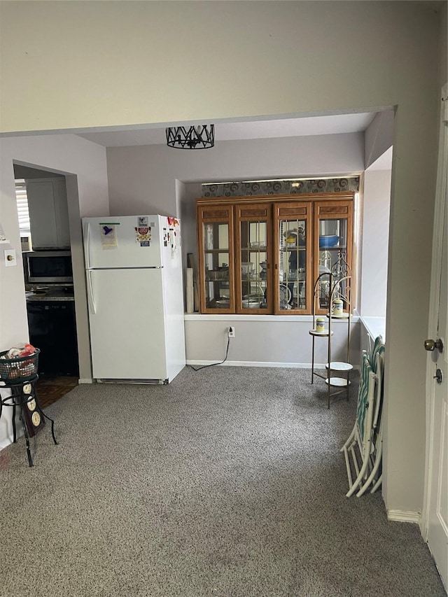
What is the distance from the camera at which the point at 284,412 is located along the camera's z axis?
336 centimetres

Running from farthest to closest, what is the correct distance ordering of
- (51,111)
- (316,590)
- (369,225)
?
(369,225)
(51,111)
(316,590)

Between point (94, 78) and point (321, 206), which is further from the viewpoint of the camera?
point (321, 206)

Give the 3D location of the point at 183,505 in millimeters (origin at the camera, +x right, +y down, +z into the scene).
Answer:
(-223, 1146, 2227)

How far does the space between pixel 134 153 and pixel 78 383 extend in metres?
2.52

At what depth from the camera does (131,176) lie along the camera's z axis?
14.4 feet

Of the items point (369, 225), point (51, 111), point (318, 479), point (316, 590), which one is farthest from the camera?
point (369, 225)

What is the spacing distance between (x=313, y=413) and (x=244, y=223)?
2.12 meters

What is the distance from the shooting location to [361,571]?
176cm

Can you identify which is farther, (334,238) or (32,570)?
(334,238)

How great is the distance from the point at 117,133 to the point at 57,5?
6.19ft

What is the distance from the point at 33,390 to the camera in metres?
2.85

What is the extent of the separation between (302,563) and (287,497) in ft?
1.52

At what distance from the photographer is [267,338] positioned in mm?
4461

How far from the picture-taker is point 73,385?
412 centimetres

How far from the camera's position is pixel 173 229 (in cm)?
423

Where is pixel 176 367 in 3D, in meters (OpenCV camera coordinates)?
(-0.51, 0.73, 4.27)

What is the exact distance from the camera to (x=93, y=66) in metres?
1.96

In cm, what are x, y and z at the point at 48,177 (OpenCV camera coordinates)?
(-182, -126, 417)

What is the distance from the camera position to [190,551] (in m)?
1.90

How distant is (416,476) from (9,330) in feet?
9.09

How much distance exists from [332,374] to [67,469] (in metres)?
2.77

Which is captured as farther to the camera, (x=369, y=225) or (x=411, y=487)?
(x=369, y=225)
